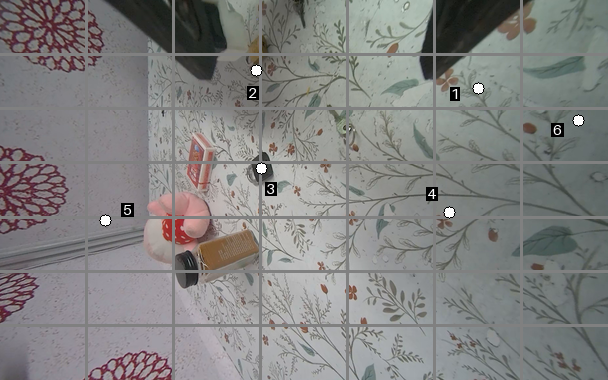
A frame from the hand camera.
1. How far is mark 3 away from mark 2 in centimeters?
approximately 13.1 cm
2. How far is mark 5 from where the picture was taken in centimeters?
approximately 72.7 cm
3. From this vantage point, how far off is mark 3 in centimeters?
approximately 31.1 cm
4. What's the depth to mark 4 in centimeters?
approximately 17.2 cm
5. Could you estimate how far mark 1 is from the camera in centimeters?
approximately 15.2 cm
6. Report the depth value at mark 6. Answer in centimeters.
approximately 12.1 cm
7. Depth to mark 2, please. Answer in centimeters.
approximately 31.8 cm
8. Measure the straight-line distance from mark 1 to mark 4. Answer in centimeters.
approximately 8.8 cm
